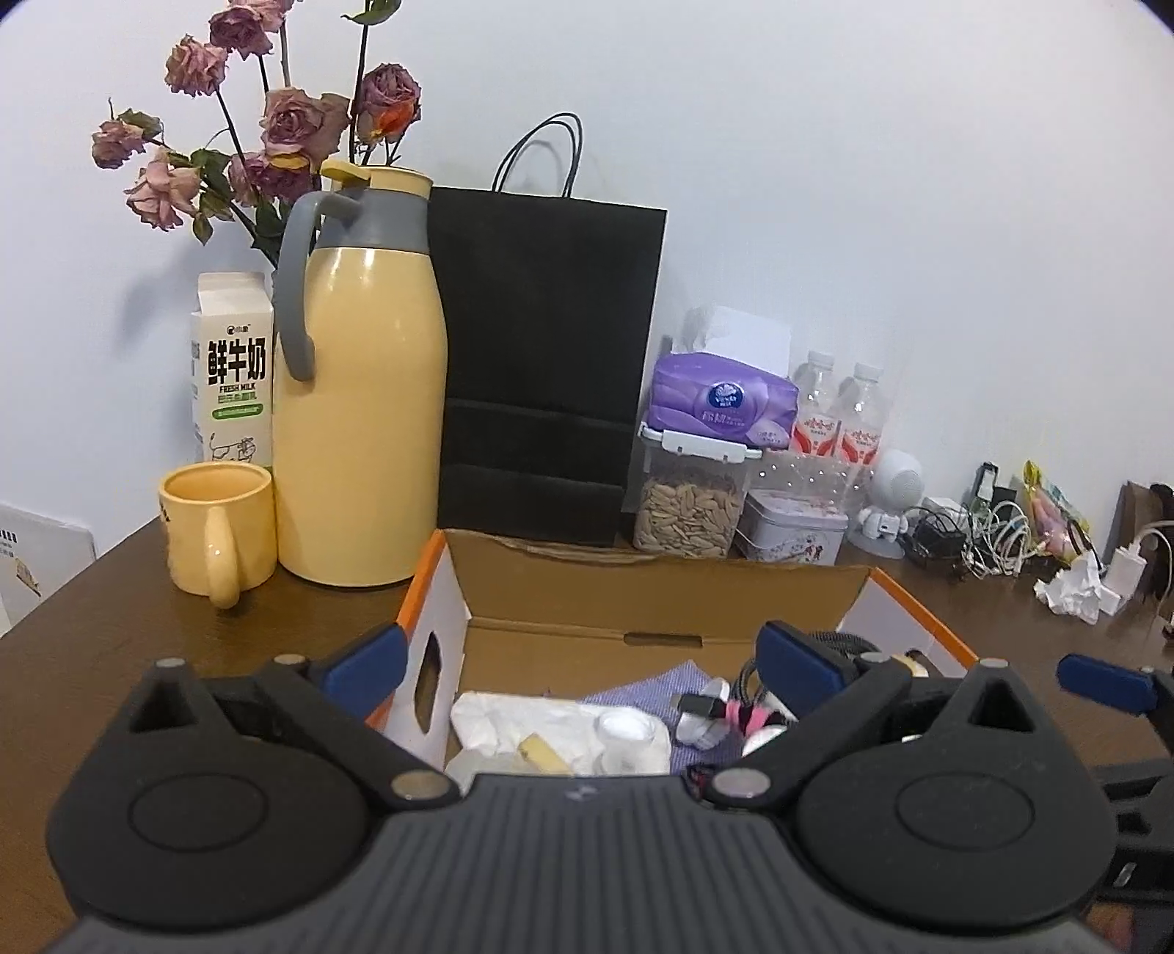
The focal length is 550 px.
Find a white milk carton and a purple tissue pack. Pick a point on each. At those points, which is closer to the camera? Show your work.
White milk carton: pixel (234, 319), depth ≈ 39.8 cm
Purple tissue pack: pixel (706, 395), depth ≈ 48.2 cm
Comparison: 39.8 < 48.2
Closer: white milk carton
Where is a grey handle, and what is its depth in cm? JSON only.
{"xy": [315, 203], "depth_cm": 27.6}
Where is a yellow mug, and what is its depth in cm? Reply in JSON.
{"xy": [218, 505], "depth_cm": 31.6}
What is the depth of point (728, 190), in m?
0.543
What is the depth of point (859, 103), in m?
0.503
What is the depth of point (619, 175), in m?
0.535
